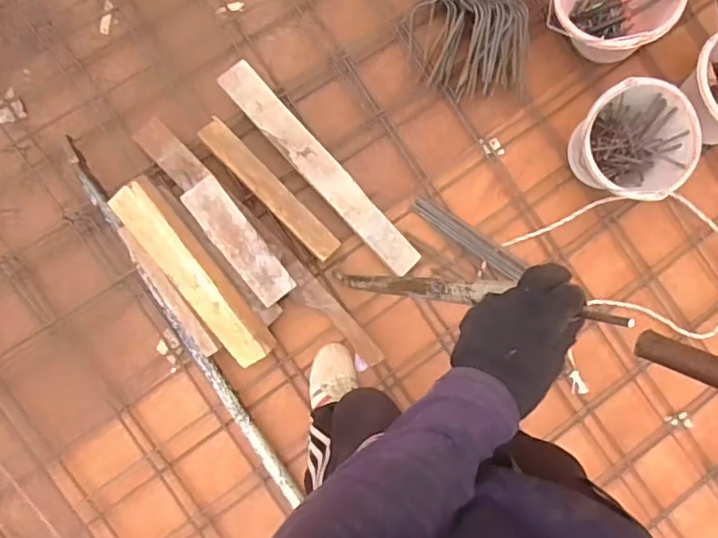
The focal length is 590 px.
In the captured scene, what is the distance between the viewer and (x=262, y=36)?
4.287 ft

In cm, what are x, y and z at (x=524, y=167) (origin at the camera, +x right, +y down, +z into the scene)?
(37.5, -22.9, 131.9)

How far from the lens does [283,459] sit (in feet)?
4.04

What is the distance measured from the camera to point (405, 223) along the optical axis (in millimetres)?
1277

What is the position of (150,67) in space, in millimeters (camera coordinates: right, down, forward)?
(-438, -427, 1287)

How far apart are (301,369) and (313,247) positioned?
265mm

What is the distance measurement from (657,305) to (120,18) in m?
1.34

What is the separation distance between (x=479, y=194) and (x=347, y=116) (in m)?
0.34

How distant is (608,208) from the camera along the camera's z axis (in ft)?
4.27

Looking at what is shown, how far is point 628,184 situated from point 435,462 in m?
1.04

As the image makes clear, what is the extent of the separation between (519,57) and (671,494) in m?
1.02

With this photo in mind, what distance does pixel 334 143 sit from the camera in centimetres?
128.1

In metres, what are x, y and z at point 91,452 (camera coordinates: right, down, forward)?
(-0.522, 0.360, 1.205)

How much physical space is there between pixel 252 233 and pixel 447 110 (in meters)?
0.51

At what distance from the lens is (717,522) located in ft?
4.17

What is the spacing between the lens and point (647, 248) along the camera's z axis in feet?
4.31

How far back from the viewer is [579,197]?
4.290 ft

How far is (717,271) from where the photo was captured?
1.31 m

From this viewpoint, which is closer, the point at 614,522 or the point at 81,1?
the point at 614,522

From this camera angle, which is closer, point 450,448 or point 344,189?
point 450,448
